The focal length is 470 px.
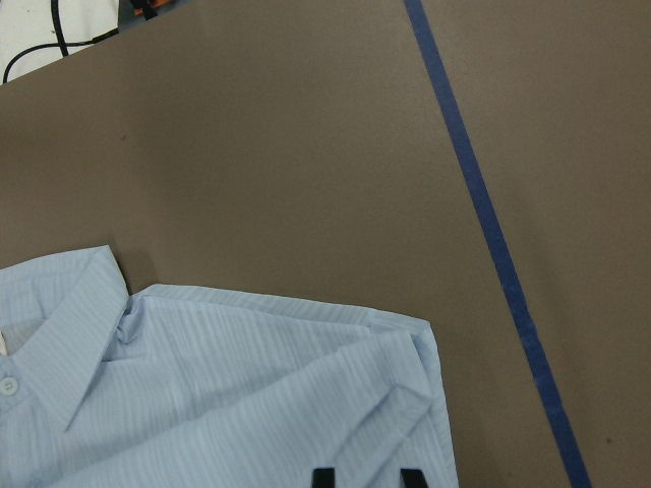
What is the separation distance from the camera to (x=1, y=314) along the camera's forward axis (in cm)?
33.0

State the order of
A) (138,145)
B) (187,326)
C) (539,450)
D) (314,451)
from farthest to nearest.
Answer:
(138,145) > (187,326) > (314,451) > (539,450)

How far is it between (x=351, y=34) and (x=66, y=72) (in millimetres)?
215

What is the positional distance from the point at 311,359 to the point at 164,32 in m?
0.253

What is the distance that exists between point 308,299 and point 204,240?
80mm

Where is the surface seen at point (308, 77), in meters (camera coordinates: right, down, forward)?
(-0.012, -0.109, 0.311)

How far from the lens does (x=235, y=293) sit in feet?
0.985

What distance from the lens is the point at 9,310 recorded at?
0.329 meters

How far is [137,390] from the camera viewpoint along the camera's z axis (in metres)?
0.302

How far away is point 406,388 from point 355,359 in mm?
35

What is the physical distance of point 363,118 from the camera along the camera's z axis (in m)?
0.300

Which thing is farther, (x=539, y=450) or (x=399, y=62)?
(x=399, y=62)

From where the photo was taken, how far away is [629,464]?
245 mm

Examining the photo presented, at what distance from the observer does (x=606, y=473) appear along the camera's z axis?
246mm

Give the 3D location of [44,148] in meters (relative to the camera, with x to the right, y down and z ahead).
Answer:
(-0.207, -0.069, 0.345)

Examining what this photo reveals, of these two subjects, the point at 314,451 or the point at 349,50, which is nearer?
the point at 314,451

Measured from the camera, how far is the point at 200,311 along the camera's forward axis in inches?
11.85

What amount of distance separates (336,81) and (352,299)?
0.142m

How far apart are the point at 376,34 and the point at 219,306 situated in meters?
0.204

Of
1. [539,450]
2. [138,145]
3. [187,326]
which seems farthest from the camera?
[138,145]

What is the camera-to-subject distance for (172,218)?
31.7 centimetres

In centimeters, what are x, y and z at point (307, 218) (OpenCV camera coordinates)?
(-1.2, -1.6, 29.8)
